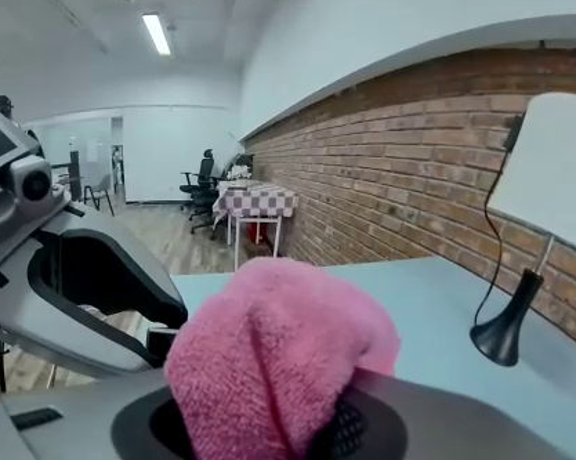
(1) Need the farther of point (176, 145) and the bunched pink cloth near (268, 352) from the camera. Tell me briefly.
Solution: It's point (176, 145).
(2) What's the range from the camera to point (368, 183)? Tell me briefly.
Solution: I'd say 36.5 inches.
(3) Looking at this photo, what's the depth of point (220, 257)? Tell me briefly.
Solution: I'd say 77.1 inches.
